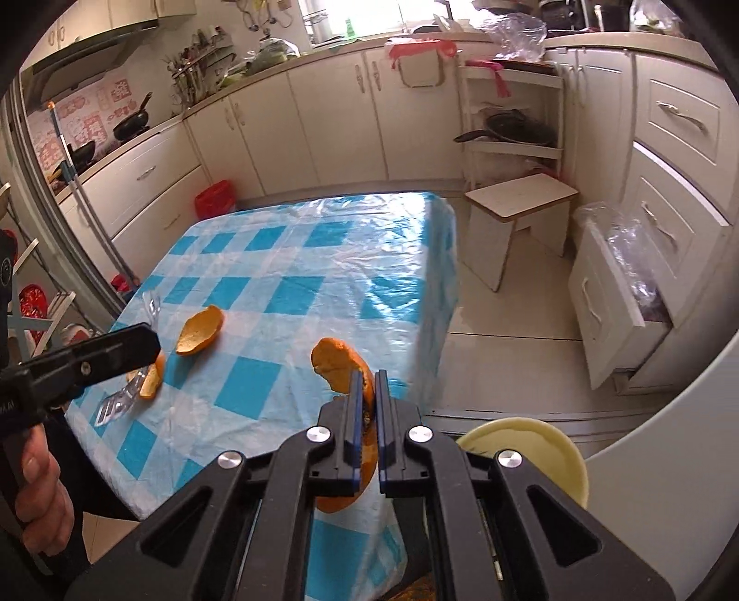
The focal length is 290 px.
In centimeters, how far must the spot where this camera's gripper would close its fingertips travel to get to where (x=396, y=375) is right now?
8.5

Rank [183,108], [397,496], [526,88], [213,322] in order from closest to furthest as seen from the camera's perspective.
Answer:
[397,496], [213,322], [526,88], [183,108]

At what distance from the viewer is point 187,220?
1.357 meters

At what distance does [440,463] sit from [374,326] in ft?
0.606

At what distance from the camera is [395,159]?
3.906ft

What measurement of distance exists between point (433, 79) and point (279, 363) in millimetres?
1104

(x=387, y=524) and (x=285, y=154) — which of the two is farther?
(x=285, y=154)

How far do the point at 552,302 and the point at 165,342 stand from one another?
92.0cm

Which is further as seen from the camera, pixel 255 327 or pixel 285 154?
pixel 285 154

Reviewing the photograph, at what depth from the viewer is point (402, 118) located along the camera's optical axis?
1020 mm

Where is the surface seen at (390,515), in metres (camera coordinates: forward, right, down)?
(0.163, 0.015, 0.145)

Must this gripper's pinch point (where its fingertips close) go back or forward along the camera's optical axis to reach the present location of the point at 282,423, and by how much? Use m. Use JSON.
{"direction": "forward", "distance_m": 0.070}

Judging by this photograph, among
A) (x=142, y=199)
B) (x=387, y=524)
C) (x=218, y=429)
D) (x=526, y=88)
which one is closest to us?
(x=387, y=524)

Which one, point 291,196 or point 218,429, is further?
point 291,196

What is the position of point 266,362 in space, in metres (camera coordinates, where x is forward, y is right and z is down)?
(0.245, -0.094, 0.048)

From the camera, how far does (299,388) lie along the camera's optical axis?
0.722ft

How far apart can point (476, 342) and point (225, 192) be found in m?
1.494

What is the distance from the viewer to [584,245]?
0.533 meters

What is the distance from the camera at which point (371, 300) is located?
0.887 ft

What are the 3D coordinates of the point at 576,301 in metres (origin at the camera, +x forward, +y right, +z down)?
(0.586, 0.527, -0.022)

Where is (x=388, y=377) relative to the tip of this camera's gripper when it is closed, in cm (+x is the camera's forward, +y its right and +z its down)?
(8.1, 1.3, 1.4)

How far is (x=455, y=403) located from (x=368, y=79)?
4.069ft

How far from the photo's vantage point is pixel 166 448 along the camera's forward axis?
19.2cm

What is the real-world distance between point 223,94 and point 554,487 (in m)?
1.722

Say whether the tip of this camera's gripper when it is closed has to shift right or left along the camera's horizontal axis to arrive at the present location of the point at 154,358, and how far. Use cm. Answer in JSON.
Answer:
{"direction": "left", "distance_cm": 9.9}

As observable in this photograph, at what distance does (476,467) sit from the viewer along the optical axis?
7.1 cm

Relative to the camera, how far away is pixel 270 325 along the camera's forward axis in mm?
277
